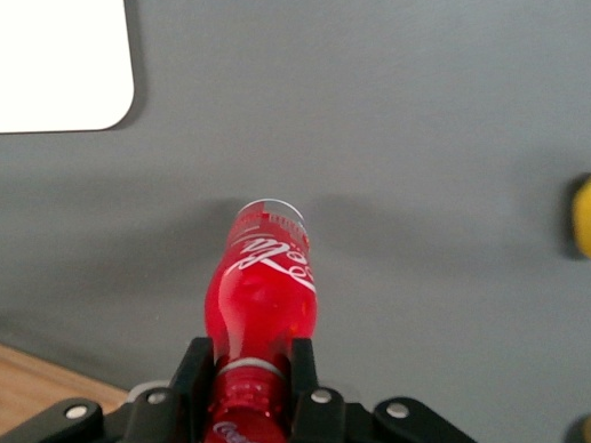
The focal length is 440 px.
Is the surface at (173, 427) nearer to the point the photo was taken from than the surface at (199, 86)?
Yes
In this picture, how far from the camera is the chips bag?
This photo doesn't show any chips bag.
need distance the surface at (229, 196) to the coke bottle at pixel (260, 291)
It's about 21.7 centimeters.
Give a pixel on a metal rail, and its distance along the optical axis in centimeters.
I can't tell, because I don't see any metal rail.
